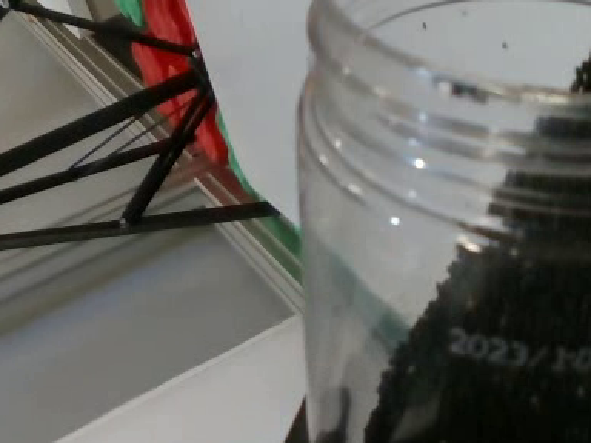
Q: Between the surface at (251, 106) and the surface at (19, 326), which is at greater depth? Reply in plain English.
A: Checking the surface at (251, 106) against the surface at (19, 326), the farther from the camera turns out to be the surface at (19, 326).
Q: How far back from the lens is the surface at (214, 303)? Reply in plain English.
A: Relative to the camera, the surface at (214, 303) sits at a depth of 1089 millimeters.
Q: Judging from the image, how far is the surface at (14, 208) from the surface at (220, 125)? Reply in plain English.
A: distance from the surface at (14, 208) to the surface at (220, 125) is roughly 356 millimeters
